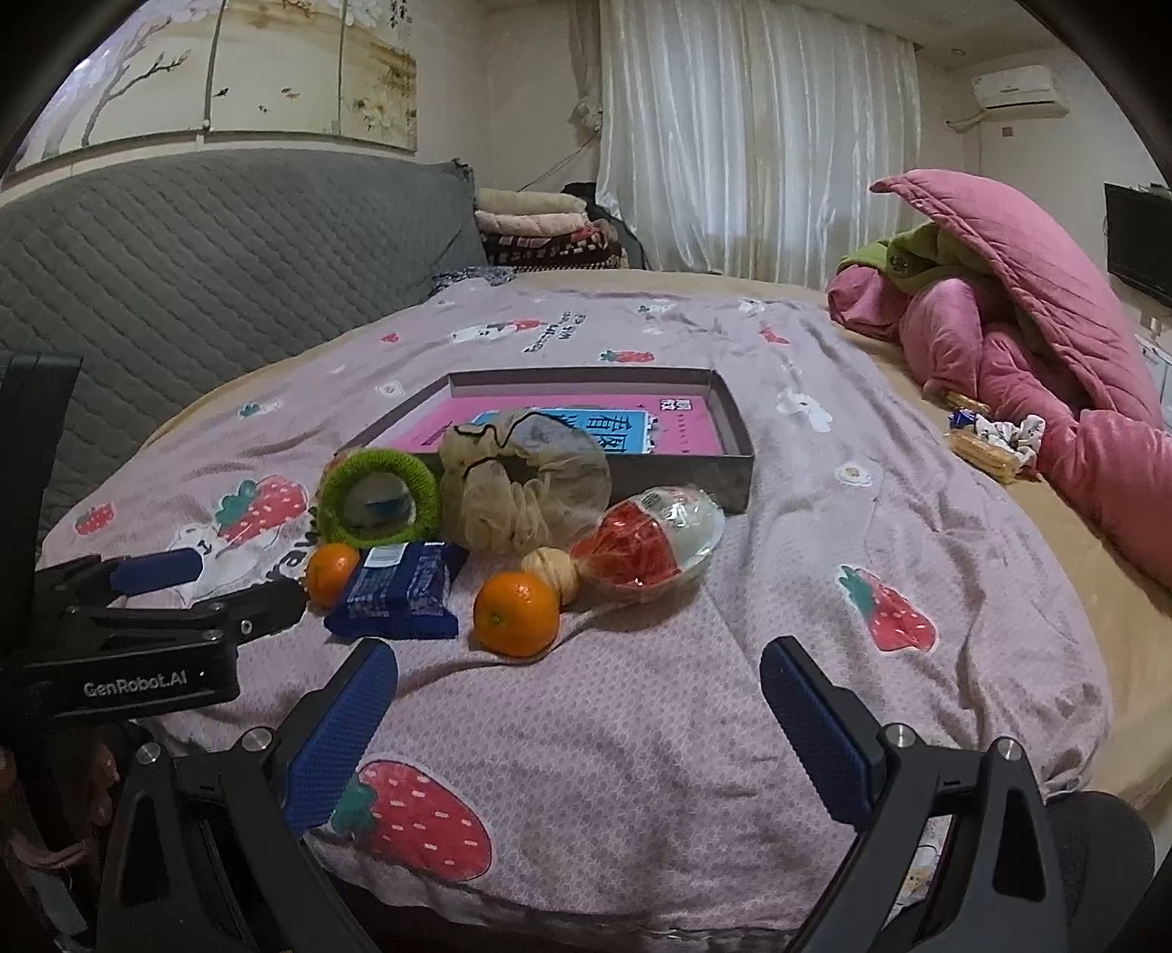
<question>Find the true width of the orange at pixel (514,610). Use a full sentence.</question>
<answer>A gripper closing on the orange at pixel (514,610) needs an opening of about 1.5 inches.</answer>
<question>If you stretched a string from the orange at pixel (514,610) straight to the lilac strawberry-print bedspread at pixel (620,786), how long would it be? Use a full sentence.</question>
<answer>The straight-line distance between the orange at pixel (514,610) and the lilac strawberry-print bedspread at pixel (620,786) is 3.4 inches.</answer>
